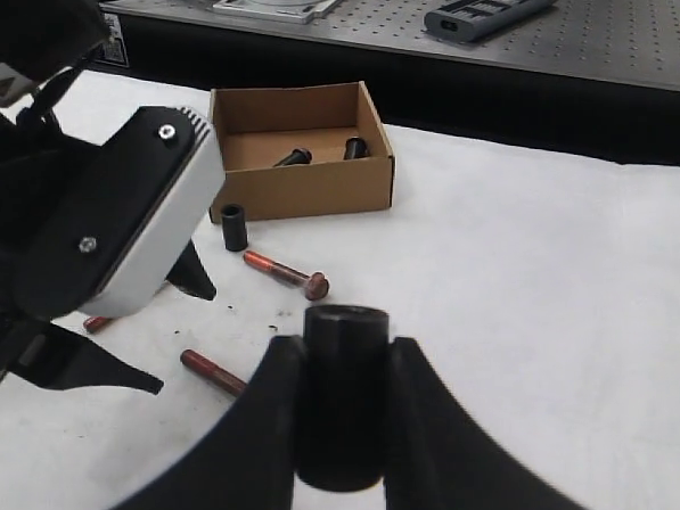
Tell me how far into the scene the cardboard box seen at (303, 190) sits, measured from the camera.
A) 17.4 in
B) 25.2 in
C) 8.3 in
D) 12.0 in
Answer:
A
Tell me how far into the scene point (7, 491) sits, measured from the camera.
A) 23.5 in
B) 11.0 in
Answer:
B
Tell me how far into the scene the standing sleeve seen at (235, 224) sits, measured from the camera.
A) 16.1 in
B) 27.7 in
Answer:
A
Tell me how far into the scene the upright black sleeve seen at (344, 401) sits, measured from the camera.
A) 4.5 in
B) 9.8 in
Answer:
A
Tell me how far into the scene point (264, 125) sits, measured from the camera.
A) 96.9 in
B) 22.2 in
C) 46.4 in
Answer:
B
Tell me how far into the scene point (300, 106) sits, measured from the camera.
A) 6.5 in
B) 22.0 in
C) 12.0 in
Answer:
B
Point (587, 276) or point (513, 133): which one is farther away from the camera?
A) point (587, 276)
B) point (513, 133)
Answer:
B
